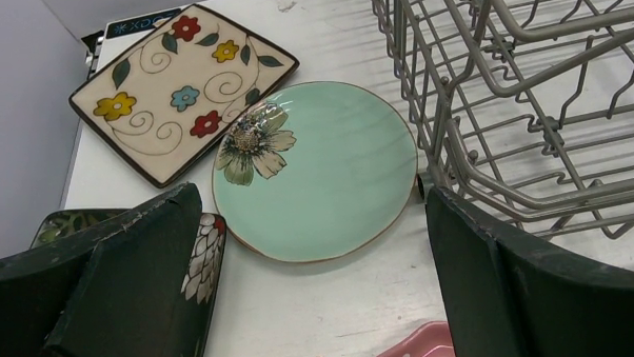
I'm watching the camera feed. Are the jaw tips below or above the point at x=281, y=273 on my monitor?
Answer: Above
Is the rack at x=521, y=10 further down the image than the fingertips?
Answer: No
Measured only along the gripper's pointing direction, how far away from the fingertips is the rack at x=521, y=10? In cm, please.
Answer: 35.1 cm
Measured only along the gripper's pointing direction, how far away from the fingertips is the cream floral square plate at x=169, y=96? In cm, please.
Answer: 27.7 cm
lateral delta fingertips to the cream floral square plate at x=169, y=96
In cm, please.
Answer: Left 18.4 cm
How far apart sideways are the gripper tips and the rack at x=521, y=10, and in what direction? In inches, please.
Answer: Right 9.2 in
